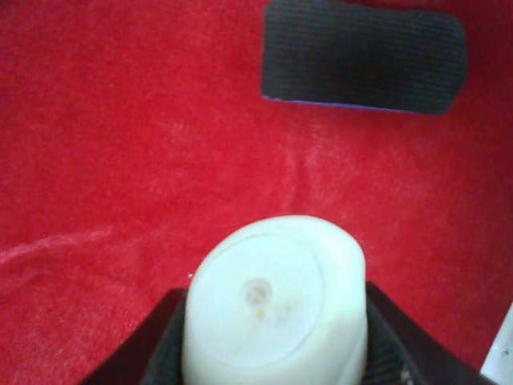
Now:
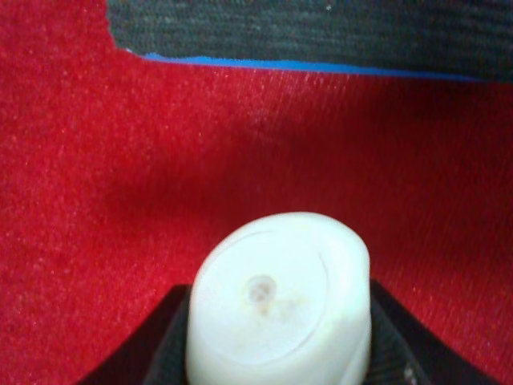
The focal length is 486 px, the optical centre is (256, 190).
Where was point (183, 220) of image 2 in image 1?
[277, 176]
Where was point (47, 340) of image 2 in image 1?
[207, 234]
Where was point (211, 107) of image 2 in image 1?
[295, 120]
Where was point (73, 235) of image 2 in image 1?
[223, 181]
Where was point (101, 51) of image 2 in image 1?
[244, 91]
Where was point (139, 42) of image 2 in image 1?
[272, 91]
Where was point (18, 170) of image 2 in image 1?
[200, 147]
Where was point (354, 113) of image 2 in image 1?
[365, 126]
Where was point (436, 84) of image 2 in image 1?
[406, 113]
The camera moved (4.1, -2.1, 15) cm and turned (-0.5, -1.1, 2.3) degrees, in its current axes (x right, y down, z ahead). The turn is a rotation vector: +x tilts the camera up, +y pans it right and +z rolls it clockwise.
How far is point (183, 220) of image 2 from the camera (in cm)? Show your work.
Same point in image 1: (277, 176)
Lens distortion: small
Corrected for the turn = (277, 176) rotated by (0.5, 1.1, -2.3) degrees = (286, 171)
Parallax in x = 286 - 183 = 103 px
Pixels from centre = 286 - 256 = 30 px
Depth = (focal length * move right - pixels from centre * move ahead) / parallax = (486 * 4.1 - 30 * 15) / 103 = (1992.6 - 450) / 103 = 1542.6 / 103 = 15.0 cm
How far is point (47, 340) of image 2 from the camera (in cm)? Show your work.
Same point in image 1: (207, 234)
Lens distortion: small
Corrected for the turn = (207, 234) rotated by (0.5, 1.1, -2.3) degrees = (218, 231)
Parallax in x = 218 - 47 = 171 px
Pixels from centre = 218 - 256 = -38 px
Depth = (focal length * move right - pixels from centre * move ahead) / parallax = (486 * 4.1 - (-38) * 15) / 171 = (1992.6 - (-570)) / 171 = 2562.6 / 171 = 15.0 cm
